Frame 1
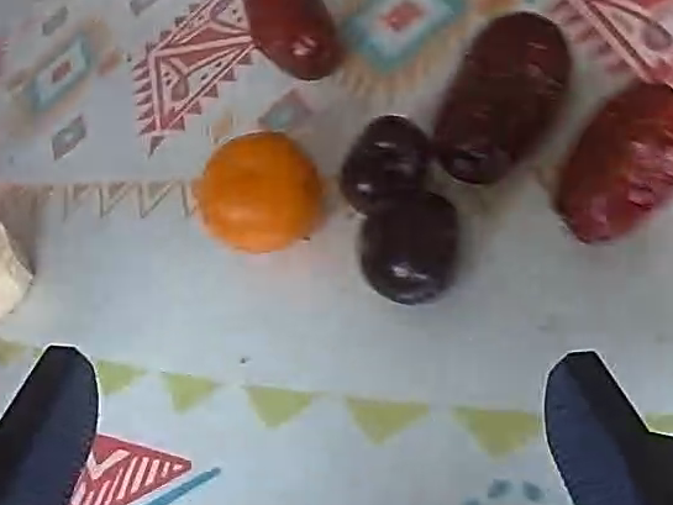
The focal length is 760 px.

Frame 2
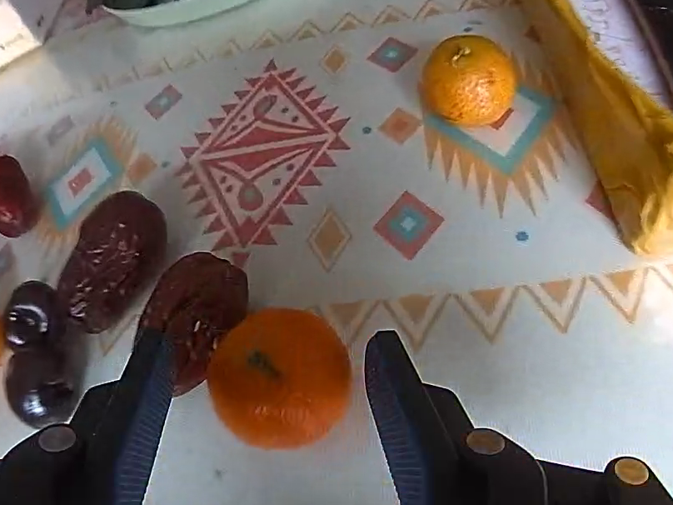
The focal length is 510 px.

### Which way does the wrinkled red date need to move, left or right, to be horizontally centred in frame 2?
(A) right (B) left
A

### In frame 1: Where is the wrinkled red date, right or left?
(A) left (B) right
B

